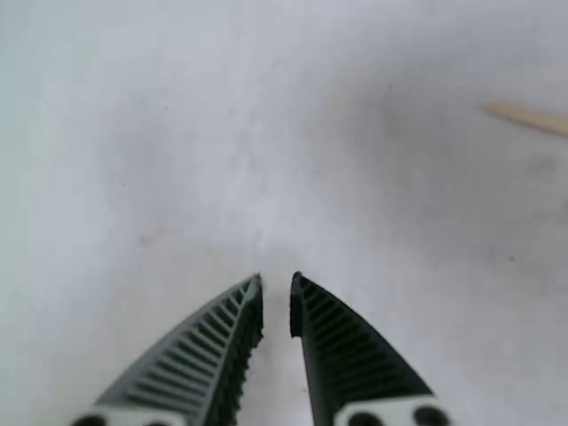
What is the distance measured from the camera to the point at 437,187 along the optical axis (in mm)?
148

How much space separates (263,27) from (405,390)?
16.2 centimetres

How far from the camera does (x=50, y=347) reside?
0.562ft

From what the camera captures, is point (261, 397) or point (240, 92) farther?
point (240, 92)

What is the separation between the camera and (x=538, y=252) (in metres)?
0.14

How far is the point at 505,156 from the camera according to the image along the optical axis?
145 millimetres

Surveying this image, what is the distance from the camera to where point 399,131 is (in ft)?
0.51

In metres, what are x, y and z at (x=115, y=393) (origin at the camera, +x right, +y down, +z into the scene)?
(-0.035, 0.038, 0.084)

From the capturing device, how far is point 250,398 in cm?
14.6

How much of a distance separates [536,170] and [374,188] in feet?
0.18

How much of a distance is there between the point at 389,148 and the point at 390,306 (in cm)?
6.0

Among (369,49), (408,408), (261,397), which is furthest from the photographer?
(369,49)

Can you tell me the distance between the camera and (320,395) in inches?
3.33

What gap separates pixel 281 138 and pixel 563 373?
128 millimetres

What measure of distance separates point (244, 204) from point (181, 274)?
0.04 metres

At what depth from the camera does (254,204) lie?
16.4cm

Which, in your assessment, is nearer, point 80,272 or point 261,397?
point 261,397

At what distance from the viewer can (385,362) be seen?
0.09m

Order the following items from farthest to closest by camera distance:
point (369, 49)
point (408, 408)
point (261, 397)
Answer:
point (369, 49)
point (261, 397)
point (408, 408)

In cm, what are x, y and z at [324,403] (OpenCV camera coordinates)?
(0.8, 3.9, 8.2)

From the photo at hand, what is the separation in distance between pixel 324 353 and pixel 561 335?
86mm

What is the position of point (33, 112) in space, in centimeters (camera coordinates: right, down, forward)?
(-12.8, -5.1, 20.6)

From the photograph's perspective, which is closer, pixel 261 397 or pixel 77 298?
pixel 261 397
